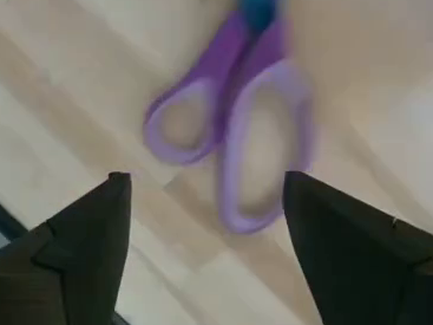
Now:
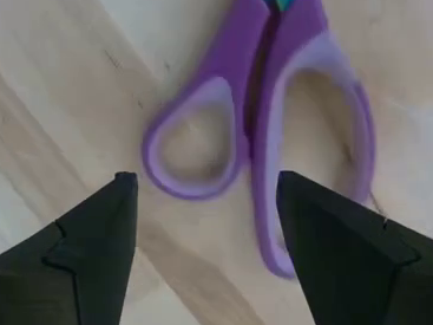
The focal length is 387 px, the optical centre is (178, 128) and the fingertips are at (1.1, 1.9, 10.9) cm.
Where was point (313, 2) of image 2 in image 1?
[276, 38]
